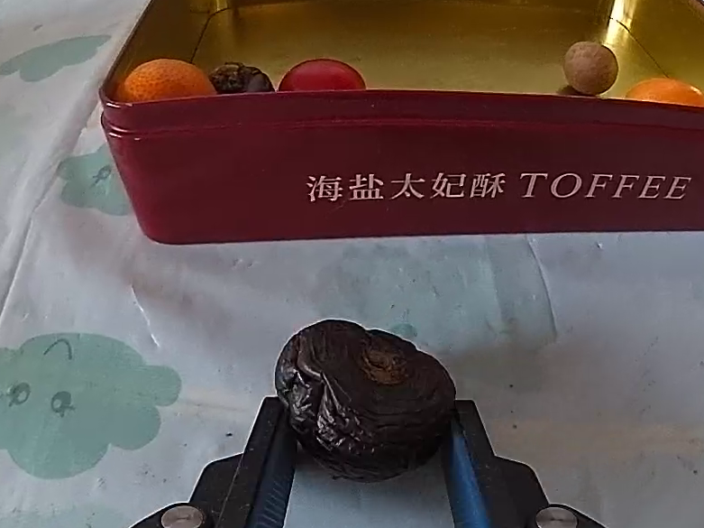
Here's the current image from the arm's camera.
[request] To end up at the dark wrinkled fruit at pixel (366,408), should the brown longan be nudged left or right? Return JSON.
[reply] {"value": "left"}
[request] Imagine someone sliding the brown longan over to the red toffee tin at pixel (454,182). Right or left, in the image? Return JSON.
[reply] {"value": "left"}
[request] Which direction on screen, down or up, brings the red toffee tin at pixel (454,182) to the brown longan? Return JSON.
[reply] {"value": "up"}
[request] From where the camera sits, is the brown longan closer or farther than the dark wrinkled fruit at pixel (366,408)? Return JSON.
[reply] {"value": "farther"}
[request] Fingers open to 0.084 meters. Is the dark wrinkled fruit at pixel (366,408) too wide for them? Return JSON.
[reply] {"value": false}
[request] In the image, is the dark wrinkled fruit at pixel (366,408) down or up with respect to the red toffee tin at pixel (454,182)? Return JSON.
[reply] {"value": "down"}
